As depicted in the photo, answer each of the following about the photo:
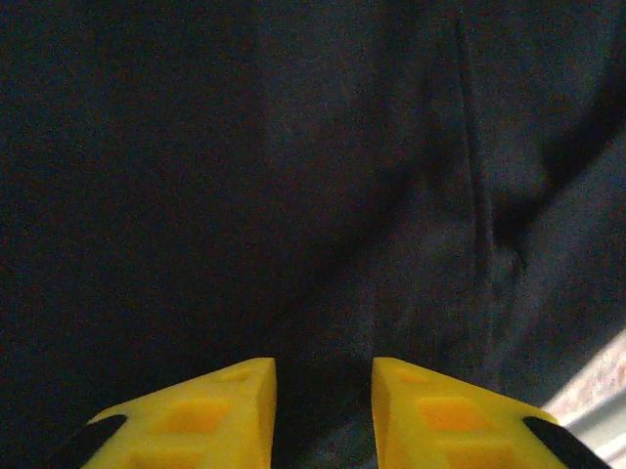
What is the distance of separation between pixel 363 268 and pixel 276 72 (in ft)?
0.171

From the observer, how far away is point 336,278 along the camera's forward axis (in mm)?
101

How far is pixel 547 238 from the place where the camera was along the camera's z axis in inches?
4.45

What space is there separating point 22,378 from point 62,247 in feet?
0.110

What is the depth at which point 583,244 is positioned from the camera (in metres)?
0.120

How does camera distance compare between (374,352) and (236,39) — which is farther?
(374,352)

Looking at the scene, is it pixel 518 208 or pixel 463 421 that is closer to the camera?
pixel 463 421

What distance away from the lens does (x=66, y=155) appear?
0.255 ft

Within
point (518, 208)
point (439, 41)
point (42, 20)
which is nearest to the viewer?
point (42, 20)

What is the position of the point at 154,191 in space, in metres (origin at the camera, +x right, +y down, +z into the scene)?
(-0.036, -0.010, 0.084)

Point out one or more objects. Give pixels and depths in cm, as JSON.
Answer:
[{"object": "large black t-shirt", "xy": [293, 195], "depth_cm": 9.3}]

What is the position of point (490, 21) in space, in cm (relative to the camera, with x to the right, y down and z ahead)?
(4.1, -5.1, 9.1)

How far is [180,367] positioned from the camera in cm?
9.7

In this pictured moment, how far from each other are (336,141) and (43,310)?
0.252ft

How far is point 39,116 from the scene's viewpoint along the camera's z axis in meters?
0.074

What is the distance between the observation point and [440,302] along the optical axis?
0.357 feet

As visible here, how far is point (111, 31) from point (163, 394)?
0.070 meters

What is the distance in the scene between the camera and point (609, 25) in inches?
4.03
